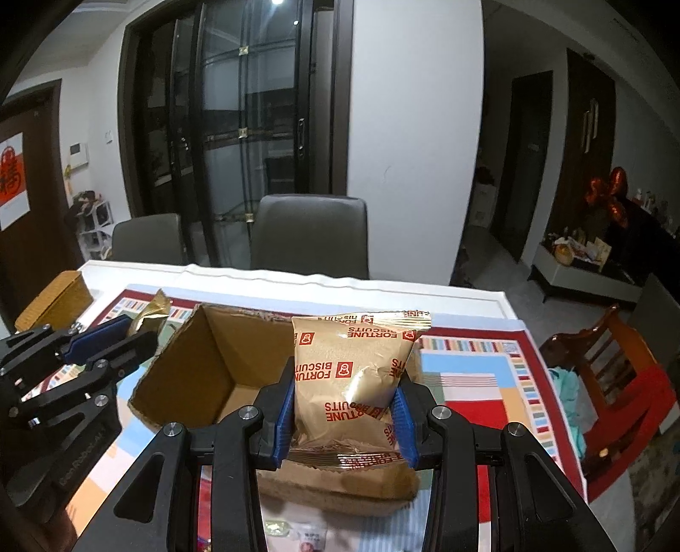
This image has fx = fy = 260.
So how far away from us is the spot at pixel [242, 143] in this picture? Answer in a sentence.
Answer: The depth is 120.2cm.
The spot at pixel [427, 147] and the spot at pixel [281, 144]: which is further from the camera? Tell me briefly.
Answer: The spot at pixel [281, 144], by depth.
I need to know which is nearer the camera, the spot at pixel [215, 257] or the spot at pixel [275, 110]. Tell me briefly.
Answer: The spot at pixel [275, 110], I think.
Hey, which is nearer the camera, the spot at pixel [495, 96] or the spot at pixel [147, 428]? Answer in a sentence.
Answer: I'd say the spot at pixel [147, 428].
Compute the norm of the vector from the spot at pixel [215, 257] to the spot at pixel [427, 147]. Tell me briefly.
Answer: Looks like 144.6cm.
